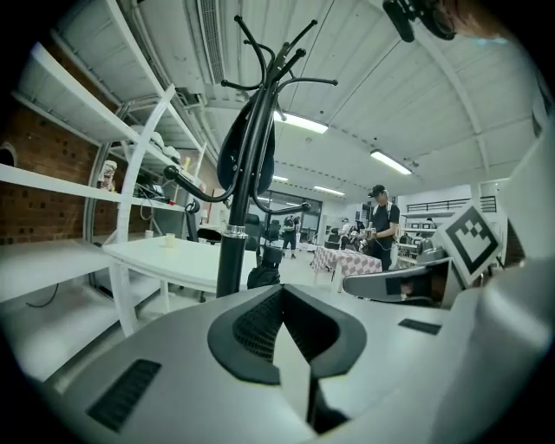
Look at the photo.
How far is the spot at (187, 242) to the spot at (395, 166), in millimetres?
3473mm.
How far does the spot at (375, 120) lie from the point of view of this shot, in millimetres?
1501mm.
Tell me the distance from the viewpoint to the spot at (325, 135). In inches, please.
87.9in.
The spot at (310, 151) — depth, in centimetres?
290.1cm.
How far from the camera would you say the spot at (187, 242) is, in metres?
0.920m.
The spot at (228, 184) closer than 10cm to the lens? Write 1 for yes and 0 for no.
0
